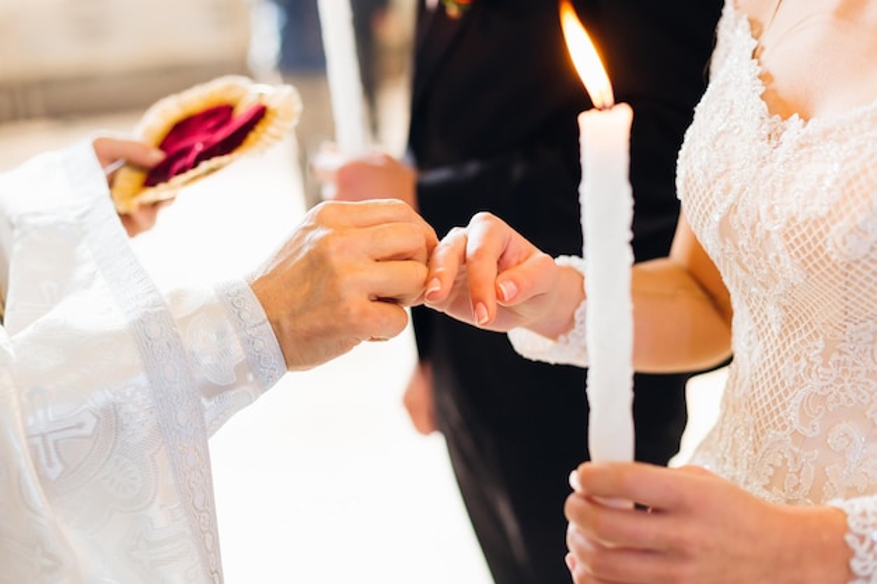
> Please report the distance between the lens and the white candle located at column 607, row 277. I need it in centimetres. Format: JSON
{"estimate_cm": 81.3}
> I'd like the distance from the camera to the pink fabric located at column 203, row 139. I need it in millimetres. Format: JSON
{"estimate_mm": 1308}
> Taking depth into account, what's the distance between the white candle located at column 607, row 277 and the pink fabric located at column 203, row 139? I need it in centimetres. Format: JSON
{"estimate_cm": 58.6}
